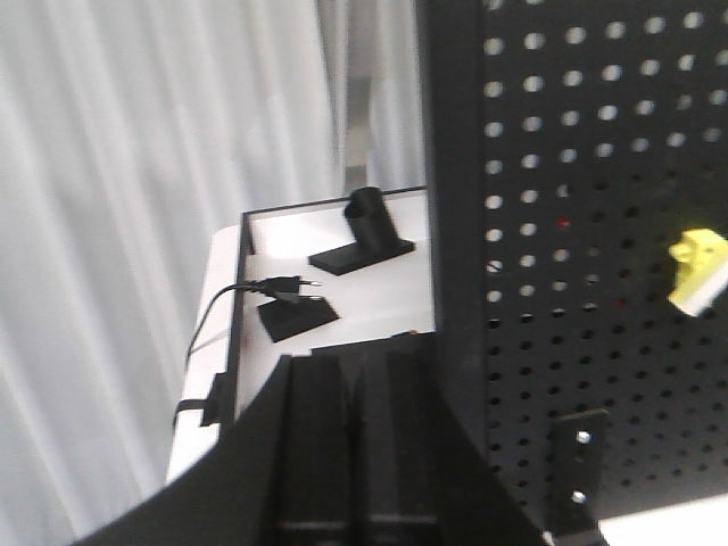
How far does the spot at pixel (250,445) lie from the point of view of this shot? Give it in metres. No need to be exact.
0.08 metres.
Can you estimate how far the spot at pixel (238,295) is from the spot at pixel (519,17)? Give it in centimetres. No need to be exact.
37 centimetres.
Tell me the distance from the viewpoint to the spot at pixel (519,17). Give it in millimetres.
216 millimetres.
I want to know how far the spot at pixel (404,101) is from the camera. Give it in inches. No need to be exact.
39 inches.
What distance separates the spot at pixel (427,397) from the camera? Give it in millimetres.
92 millimetres.
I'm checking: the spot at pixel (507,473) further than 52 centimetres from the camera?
No.
